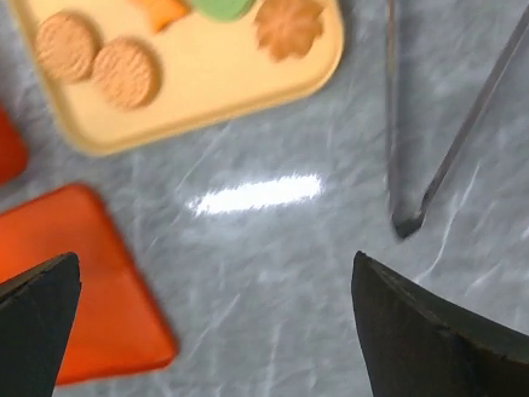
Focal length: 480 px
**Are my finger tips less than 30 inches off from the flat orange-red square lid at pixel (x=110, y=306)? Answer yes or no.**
yes

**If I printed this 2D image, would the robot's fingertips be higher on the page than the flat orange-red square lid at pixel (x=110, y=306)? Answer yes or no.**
yes

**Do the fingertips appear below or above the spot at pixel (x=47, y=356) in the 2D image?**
above

